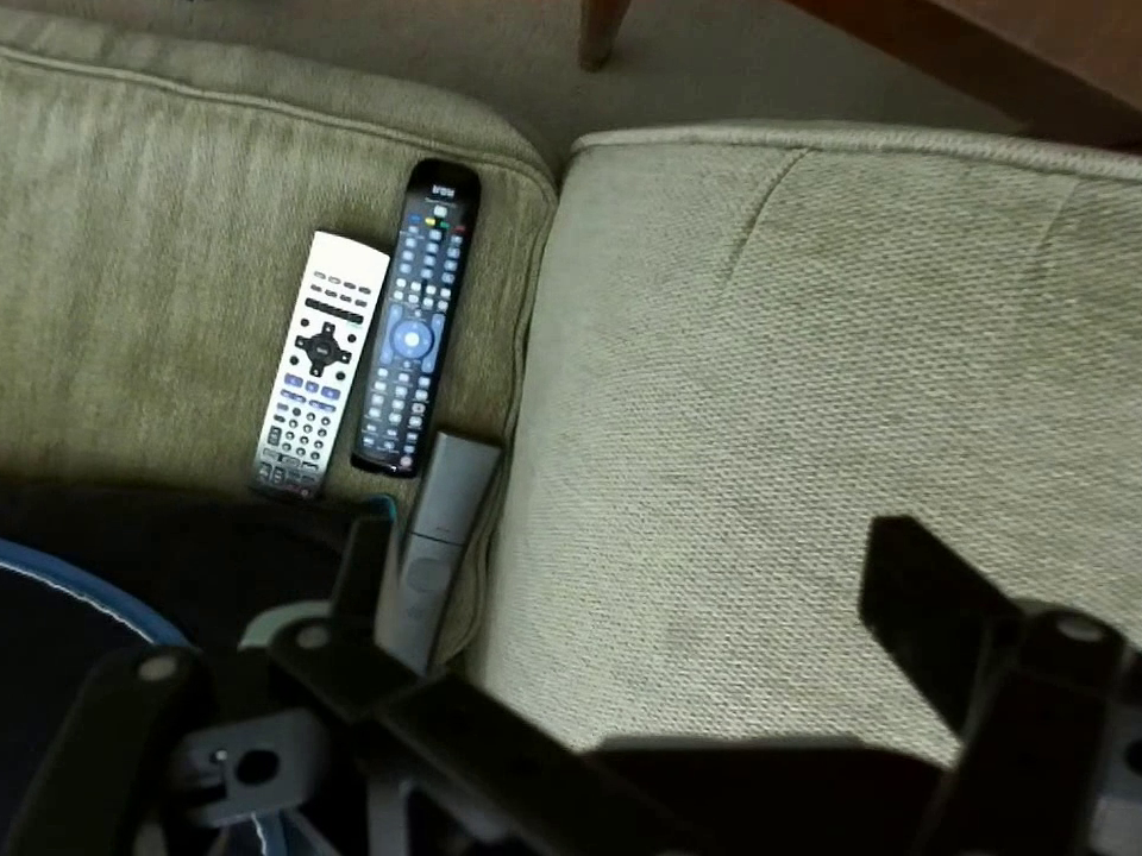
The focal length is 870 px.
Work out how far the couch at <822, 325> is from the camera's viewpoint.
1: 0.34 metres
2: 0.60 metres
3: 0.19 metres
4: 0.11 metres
1: 0.34 metres
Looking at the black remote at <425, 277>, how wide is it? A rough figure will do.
0.05 metres
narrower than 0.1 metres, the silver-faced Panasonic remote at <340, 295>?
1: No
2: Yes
2: Yes
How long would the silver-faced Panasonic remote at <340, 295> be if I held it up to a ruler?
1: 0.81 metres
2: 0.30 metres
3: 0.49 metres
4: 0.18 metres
4: 0.18 metres
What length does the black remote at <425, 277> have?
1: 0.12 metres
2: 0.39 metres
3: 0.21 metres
3: 0.21 metres
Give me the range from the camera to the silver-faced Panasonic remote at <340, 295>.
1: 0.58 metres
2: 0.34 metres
1: 0.58 metres
